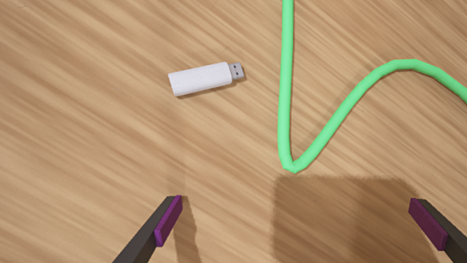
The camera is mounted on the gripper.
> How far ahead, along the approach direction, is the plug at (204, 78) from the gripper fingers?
1.0 in or so.
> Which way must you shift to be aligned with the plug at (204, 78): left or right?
Left.
